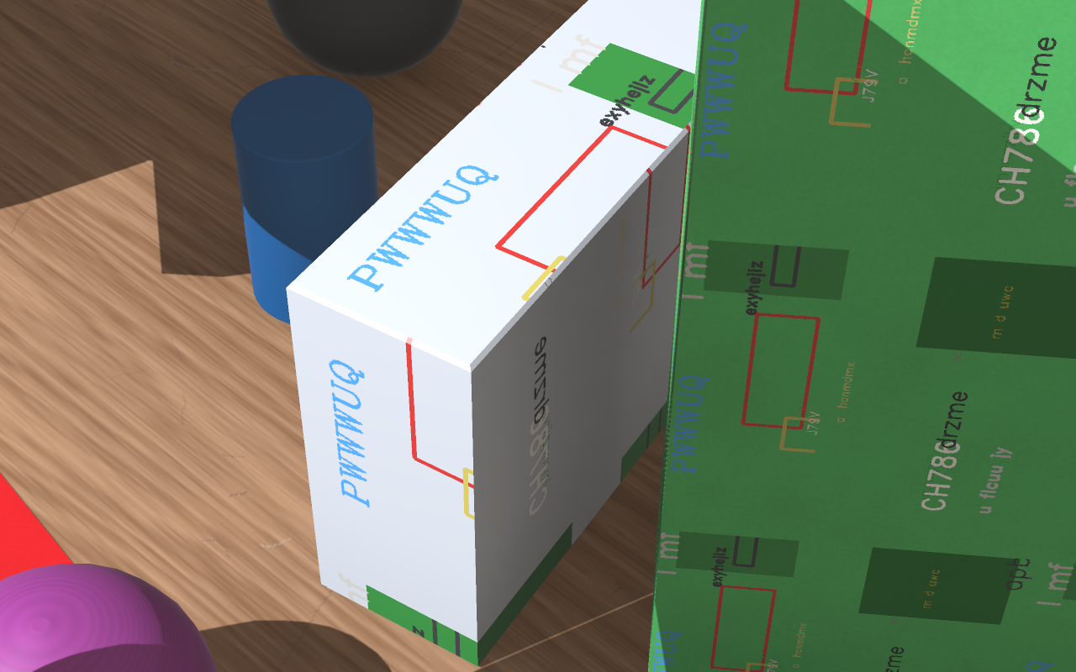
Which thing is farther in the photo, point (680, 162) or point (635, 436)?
point (635, 436)

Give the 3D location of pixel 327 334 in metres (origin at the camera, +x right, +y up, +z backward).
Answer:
(-0.039, 0.000, -0.342)

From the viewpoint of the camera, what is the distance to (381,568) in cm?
38.4

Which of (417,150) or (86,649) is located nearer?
(86,649)

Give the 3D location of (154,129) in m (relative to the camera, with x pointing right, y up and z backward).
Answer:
(-0.106, 0.057, -0.515)

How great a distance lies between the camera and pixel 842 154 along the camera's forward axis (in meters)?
0.279

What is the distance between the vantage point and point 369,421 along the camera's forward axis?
352 mm

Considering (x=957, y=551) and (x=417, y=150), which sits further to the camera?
(x=417, y=150)

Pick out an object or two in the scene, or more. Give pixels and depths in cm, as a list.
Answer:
- box (501,330): 33.2 cm

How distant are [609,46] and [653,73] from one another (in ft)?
0.043

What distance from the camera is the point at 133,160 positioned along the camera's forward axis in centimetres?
50.5

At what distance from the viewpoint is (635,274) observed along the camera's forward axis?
379 millimetres

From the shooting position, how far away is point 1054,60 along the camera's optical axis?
264mm

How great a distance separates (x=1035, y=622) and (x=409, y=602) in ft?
0.413

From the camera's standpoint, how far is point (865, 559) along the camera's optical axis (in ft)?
1.132

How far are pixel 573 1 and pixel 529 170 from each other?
0.687 feet

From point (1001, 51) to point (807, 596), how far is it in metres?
0.129

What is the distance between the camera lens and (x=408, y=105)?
52.4 centimetres
